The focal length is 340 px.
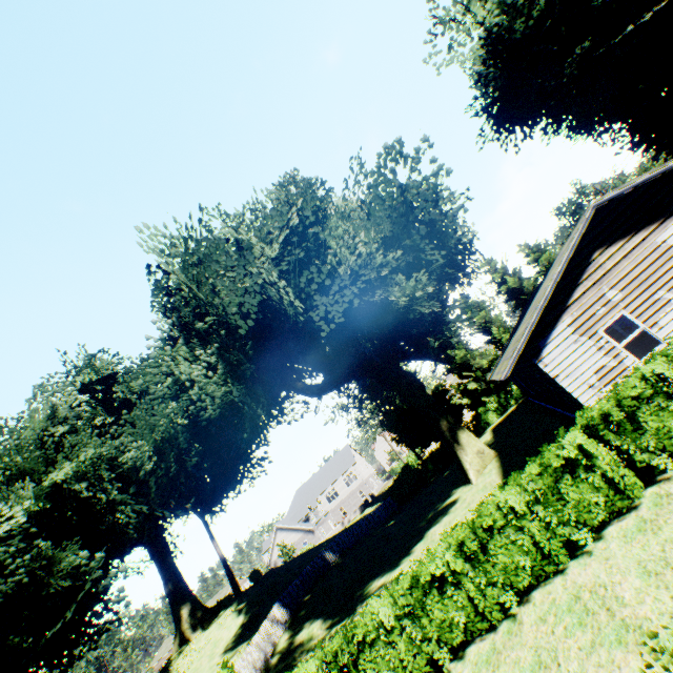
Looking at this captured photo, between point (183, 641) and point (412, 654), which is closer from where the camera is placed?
point (412, 654)

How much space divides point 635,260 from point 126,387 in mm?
39759

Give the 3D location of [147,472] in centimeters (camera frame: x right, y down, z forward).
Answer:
(-1821, 1314, 3247)

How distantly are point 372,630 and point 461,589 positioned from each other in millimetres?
2290

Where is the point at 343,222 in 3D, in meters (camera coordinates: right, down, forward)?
(0.33, -5.57, 16.44)

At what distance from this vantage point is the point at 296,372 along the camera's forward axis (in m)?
22.6

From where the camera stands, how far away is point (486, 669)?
6.59 meters

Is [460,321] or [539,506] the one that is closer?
[539,506]

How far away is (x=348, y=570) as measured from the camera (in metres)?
23.0

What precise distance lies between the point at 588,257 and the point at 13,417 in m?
41.4

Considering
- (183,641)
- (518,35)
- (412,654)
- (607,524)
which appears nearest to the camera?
(607,524)

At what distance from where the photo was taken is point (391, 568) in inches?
696

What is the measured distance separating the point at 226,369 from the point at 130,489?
1945 centimetres

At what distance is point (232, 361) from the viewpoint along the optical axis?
1941cm

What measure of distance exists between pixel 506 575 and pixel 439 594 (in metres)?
1.57

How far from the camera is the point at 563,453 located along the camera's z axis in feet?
24.8

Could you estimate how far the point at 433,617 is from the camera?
763 cm

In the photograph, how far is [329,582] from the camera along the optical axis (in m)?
23.0

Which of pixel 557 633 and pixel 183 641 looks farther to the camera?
pixel 183 641

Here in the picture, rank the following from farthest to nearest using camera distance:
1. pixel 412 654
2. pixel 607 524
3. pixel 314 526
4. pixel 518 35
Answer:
pixel 314 526
pixel 518 35
pixel 412 654
pixel 607 524

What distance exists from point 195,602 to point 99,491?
17401mm

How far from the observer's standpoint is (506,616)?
746 centimetres

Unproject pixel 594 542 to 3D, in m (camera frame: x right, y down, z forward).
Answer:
(5.63, 4.48, 7.33)
